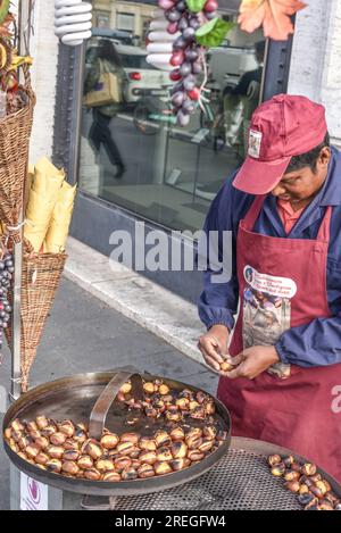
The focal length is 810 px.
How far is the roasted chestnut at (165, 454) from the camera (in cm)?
243.4
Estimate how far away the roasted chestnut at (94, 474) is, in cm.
233.2
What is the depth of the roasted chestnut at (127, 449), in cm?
247.7
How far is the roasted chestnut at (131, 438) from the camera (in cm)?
253.9
